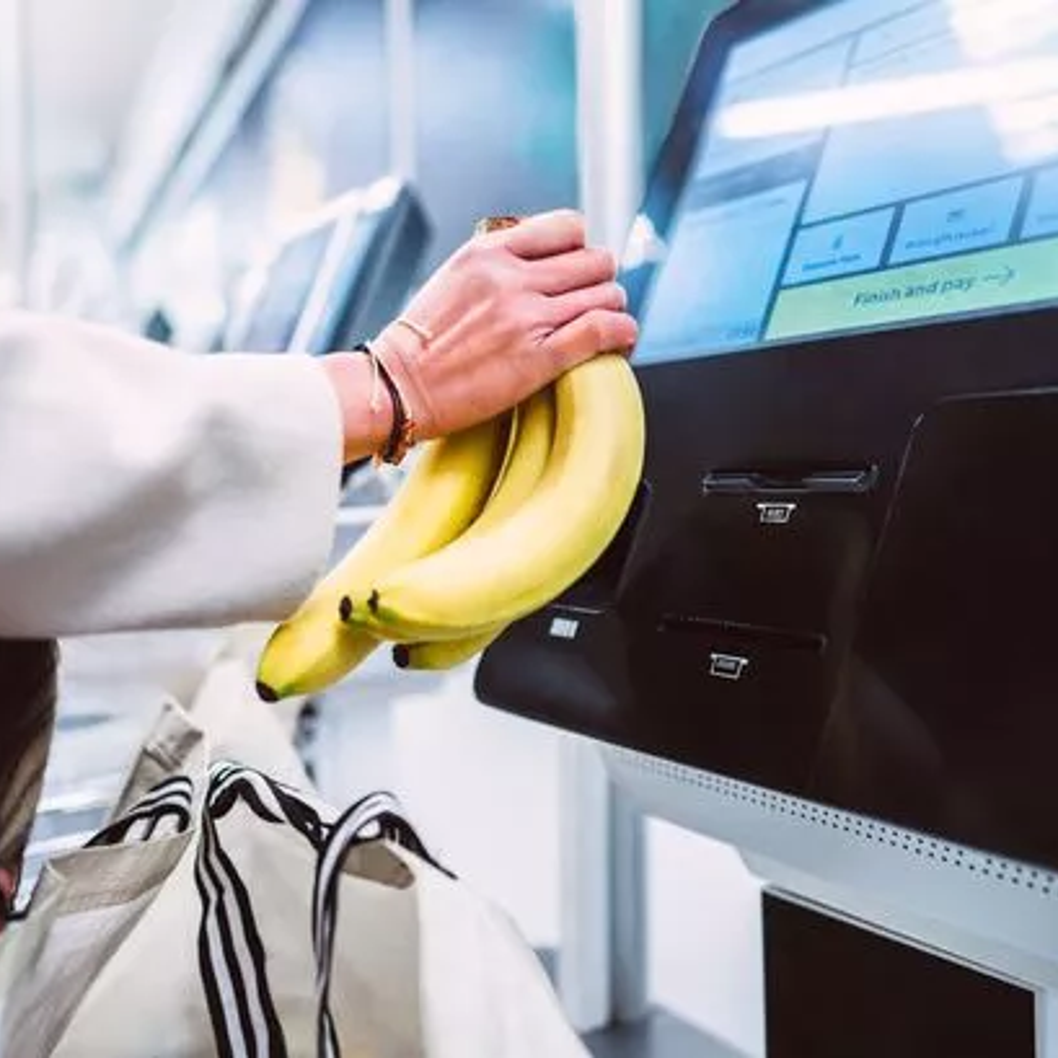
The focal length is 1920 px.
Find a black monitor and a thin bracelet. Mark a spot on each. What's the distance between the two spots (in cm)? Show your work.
Black monitor: at (334, 275), depth ≈ 196.7 cm
Thin bracelet: at (399, 410), depth ≈ 95.9 cm
Difference in the image plane ≈ 22.3 cm
Depth difference = 196.7 - 95.9 = 100.8 cm
Total distance = √(difference in the image plane² + depth difference²) = √(22.3² + 100.8²) = 103.2 cm
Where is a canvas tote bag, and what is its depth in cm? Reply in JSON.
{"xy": [241, 937], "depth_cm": 87.2}
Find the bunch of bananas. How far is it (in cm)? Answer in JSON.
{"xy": [474, 534], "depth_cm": 98.6}
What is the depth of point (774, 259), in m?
1.097
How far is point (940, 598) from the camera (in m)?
0.890
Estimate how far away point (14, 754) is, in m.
0.897
